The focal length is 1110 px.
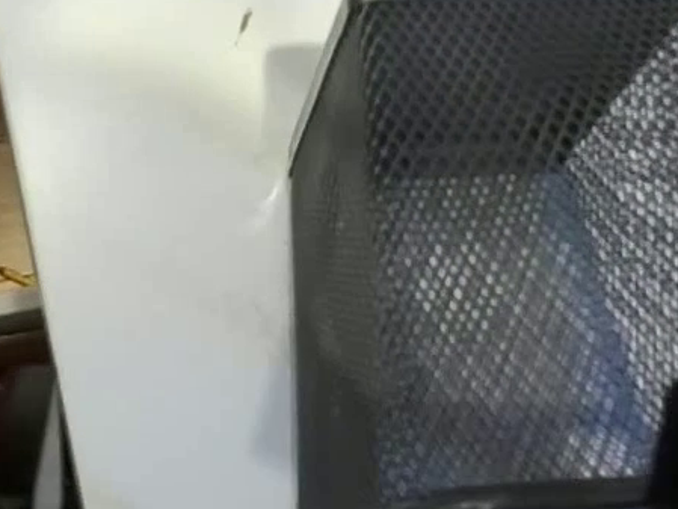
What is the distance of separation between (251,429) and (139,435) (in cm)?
2.7

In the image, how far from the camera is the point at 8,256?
1022mm

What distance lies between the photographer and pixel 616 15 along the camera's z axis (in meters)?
0.229

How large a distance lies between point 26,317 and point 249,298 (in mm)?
299

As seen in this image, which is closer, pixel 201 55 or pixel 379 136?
pixel 379 136

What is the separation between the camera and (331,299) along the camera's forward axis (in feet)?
0.784

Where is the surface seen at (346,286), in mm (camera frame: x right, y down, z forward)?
(1, 7, 228)

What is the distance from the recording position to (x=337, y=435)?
23.2 cm

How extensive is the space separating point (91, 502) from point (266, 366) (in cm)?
5.3

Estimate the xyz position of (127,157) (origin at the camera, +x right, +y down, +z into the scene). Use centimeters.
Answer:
(-5.3, -2.4, 27.5)

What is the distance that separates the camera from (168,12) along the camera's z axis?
0.288 m

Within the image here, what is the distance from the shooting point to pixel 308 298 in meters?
0.261

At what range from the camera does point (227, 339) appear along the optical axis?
0.268 meters

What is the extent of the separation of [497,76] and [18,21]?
12.6 centimetres

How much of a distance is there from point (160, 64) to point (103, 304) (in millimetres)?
65

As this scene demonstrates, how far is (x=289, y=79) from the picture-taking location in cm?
29.0

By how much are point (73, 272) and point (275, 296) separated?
50 millimetres

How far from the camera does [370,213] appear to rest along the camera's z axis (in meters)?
0.215

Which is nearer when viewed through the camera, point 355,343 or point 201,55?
point 355,343

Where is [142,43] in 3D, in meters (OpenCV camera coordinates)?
(-0.051, -0.055, 0.284)
